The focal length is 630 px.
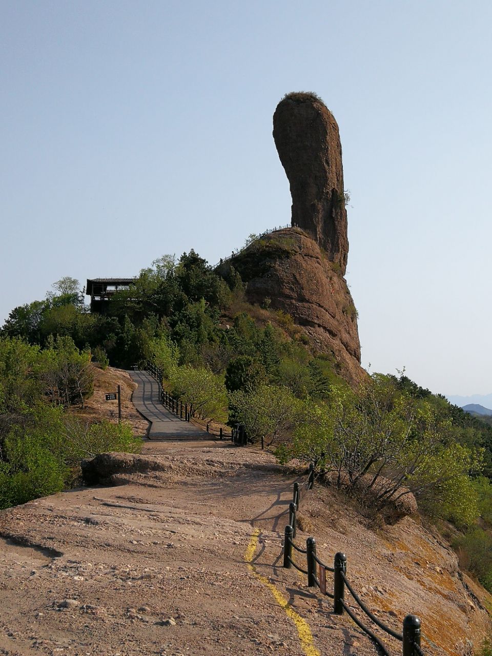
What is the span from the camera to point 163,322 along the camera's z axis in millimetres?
55969

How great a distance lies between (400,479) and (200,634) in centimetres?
988

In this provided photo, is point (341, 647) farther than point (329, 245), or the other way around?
point (329, 245)

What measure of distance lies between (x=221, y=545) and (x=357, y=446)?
19.4 ft

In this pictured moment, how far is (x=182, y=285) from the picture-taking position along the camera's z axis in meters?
61.7

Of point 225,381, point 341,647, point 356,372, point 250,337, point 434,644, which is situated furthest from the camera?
point 356,372

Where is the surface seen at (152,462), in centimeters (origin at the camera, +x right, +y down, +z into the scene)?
(-235, 341, 1600)

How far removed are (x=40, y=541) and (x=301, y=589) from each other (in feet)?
14.0

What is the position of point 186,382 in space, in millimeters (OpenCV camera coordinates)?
(-3008, 2748, 32125)

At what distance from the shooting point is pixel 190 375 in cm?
3238

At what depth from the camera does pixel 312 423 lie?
1828cm

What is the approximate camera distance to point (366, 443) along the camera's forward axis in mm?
15289

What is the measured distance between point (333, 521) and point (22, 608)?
792 centimetres

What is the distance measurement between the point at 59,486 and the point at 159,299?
148ft

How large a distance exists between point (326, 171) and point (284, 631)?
66783 mm

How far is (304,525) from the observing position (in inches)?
480

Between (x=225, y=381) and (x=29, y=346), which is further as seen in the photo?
(x=29, y=346)

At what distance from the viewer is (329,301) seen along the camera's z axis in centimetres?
6419

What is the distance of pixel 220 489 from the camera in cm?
1492

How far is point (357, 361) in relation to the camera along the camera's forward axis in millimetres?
67750

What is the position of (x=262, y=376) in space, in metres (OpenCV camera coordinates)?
(0.71, 2.08, 26.91)

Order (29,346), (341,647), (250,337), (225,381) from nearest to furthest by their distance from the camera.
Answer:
(341,647) → (225,381) → (29,346) → (250,337)

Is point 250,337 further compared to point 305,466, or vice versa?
point 250,337
